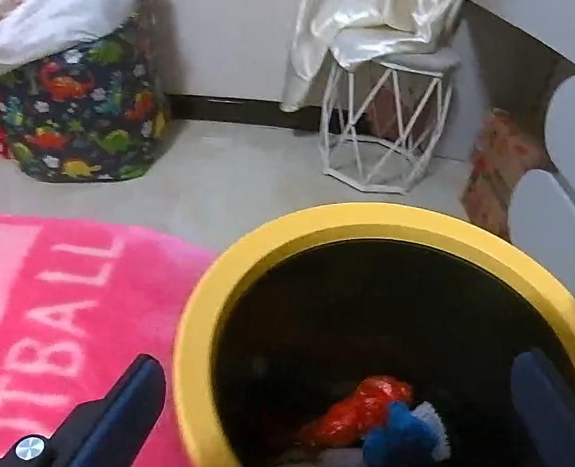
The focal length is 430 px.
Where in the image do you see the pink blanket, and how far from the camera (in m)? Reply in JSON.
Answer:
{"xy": [111, 323], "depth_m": 0.247}

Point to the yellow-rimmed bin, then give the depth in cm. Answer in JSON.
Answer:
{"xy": [209, 328], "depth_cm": 22.2}

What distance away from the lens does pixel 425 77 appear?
105.7 cm

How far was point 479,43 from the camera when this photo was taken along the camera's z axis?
1164 millimetres

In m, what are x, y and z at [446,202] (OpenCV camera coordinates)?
(0.491, -0.098, 1.259)

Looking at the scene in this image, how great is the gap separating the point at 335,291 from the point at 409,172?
106.8 cm

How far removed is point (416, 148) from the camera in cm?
128.4

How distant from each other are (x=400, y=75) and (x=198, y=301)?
101.6cm

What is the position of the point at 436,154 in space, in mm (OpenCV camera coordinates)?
(535, -288, 1460)

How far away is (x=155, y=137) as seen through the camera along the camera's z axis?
1220 mm

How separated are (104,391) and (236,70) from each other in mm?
1306

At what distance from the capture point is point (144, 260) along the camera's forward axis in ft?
0.976

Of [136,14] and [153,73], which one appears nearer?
[136,14]

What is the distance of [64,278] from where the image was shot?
263mm

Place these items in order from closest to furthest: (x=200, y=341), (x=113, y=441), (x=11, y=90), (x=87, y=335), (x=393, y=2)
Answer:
(x=113, y=441) → (x=200, y=341) → (x=87, y=335) → (x=11, y=90) → (x=393, y=2)

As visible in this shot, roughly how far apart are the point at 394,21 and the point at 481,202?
0.572 m

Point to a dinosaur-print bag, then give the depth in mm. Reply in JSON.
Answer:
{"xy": [80, 114], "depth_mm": 979}

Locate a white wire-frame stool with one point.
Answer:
[389, 122]

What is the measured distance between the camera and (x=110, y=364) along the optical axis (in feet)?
0.738

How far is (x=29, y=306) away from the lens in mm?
242

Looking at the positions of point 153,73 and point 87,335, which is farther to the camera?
point 153,73
